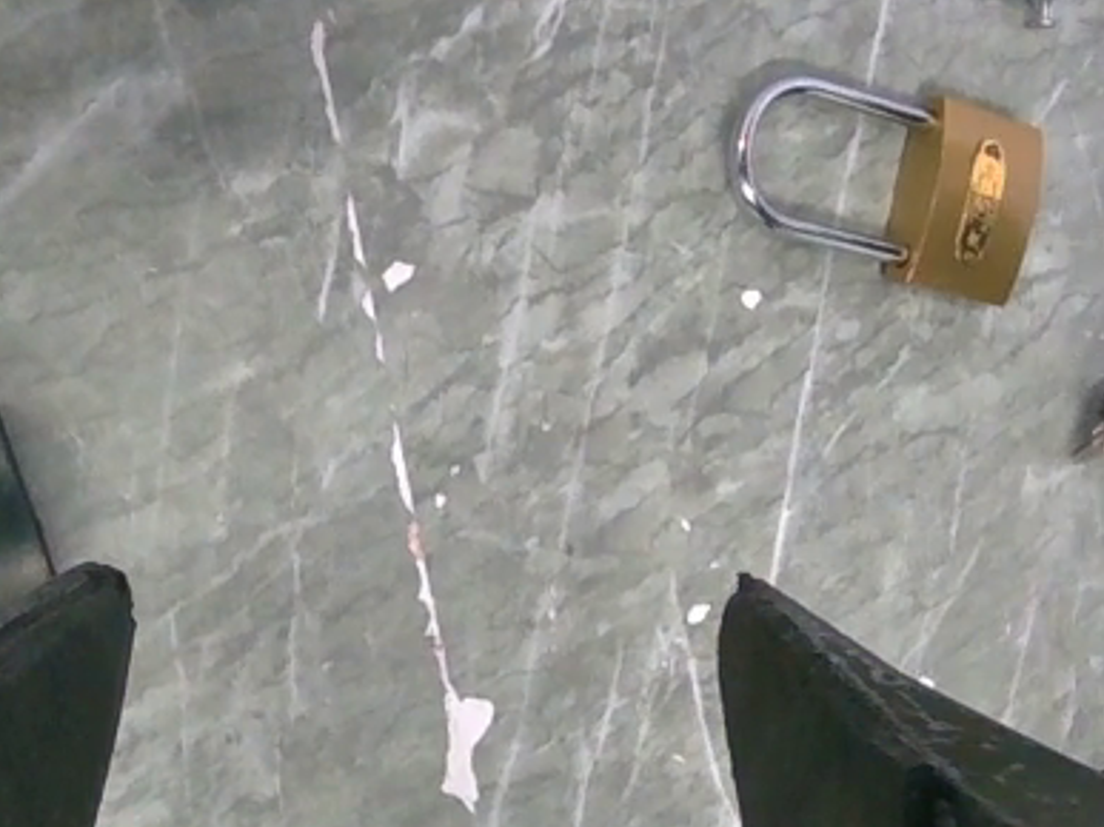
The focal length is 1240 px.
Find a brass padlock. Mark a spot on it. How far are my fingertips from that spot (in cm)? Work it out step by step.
Where the fingertips would meet: pixel (423, 594), depth ≈ 14.9 cm
Brass padlock: pixel (951, 243), depth ≈ 37.3 cm
Ahead = object depth - fingertip depth = 37.3 - 14.9 = 22.4 cm
Right of the fingertips ≈ 15.1 cm
Down from the fingertips ≈ -8.0 cm
Distance = sqrt(ahead^2 + right^2 + down^2) = sqrt(22.4^2 + 15.1^2 + (-8.0)^2) = 28.2 cm
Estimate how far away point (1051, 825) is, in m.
0.075
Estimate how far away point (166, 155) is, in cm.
27.9
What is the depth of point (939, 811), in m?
0.080
